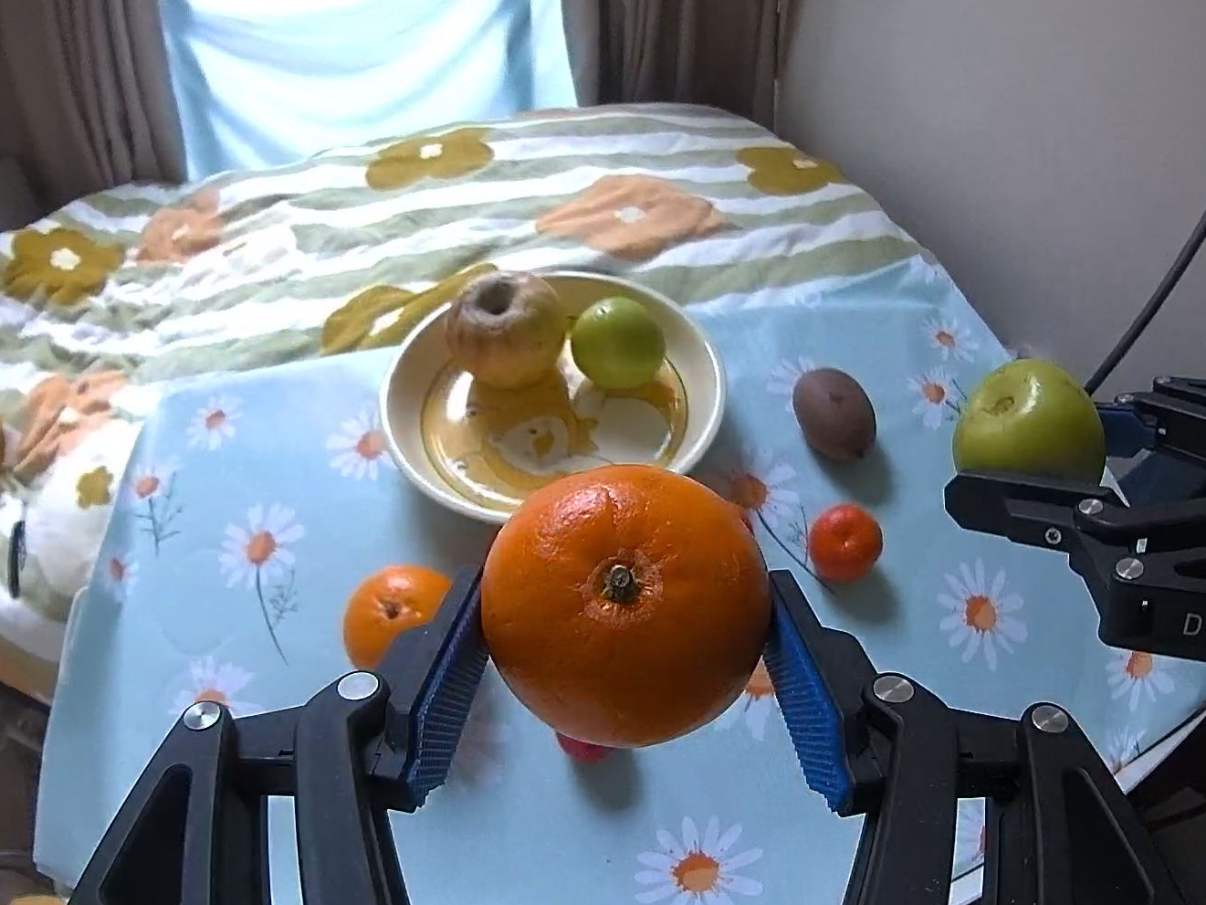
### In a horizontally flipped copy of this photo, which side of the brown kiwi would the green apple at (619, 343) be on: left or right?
Right.

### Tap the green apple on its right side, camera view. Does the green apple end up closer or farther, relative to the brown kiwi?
Farther.

